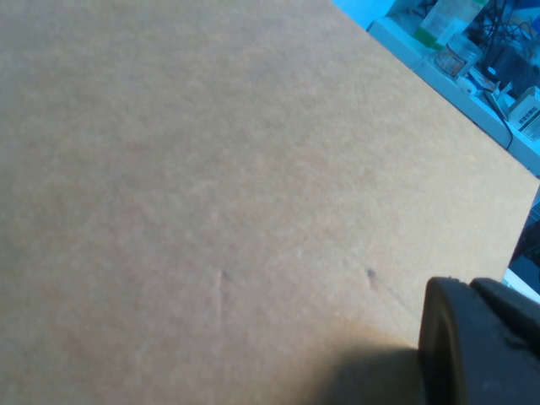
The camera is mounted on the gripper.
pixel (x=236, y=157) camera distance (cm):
30
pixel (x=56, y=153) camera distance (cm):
25
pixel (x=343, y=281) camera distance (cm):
28
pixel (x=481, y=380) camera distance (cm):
8
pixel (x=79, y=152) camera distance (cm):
26
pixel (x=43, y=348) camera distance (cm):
19
